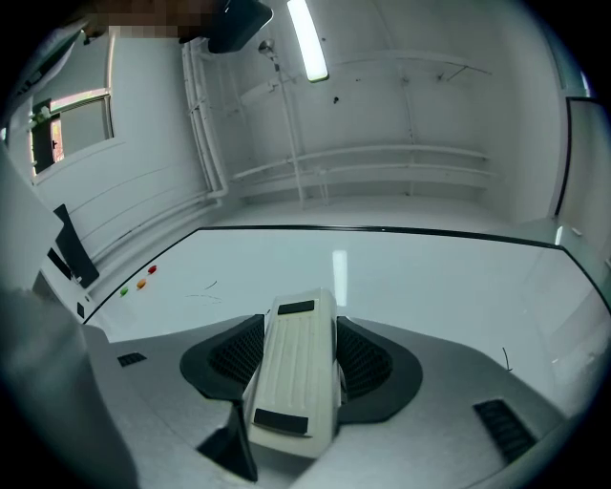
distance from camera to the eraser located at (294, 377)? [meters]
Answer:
about 0.07 m
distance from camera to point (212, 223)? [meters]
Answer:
about 2.07 m
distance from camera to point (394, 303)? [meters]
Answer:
about 0.13 m
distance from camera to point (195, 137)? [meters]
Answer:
about 1.47 m
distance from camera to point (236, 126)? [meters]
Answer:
about 1.94 m
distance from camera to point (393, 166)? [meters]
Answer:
about 1.43 m
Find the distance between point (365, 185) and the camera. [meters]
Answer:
about 1.82 m
